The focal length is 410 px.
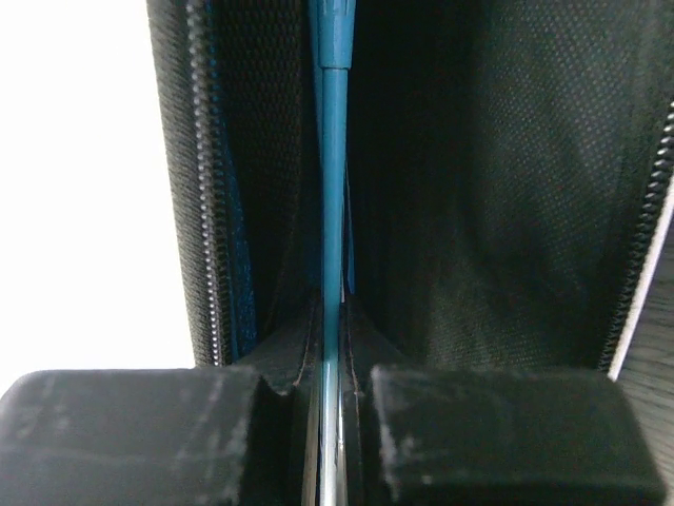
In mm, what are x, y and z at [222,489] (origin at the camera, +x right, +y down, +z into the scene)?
(-10, 19, 34)

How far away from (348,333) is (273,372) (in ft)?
0.099

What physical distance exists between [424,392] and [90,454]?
26 millimetres

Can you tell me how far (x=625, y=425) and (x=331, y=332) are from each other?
0.327ft

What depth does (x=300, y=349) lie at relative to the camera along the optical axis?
0.092 meters

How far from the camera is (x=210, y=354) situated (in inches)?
4.11

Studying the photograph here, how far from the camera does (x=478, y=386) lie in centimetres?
3.4

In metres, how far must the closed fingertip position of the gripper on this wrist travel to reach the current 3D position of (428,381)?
0.116

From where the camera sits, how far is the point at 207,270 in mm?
95

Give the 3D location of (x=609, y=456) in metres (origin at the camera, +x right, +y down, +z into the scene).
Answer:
(0.020, 0.015, 0.030)

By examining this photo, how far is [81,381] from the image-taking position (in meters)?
0.034

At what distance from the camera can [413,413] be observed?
0.035 m

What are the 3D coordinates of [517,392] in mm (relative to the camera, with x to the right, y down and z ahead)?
(15, 11, 33)

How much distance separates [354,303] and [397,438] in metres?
0.094

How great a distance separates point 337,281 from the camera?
0.124m

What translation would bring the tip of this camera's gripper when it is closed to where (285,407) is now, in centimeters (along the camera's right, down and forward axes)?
(-0.4, 0.3, -9.3)

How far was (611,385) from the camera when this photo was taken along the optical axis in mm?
34

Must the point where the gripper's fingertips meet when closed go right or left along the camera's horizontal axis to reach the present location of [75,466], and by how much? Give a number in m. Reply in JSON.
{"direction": "left", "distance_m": 0.016}

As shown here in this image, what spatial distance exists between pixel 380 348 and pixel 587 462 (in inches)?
2.49

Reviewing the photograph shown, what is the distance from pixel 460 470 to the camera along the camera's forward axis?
30mm
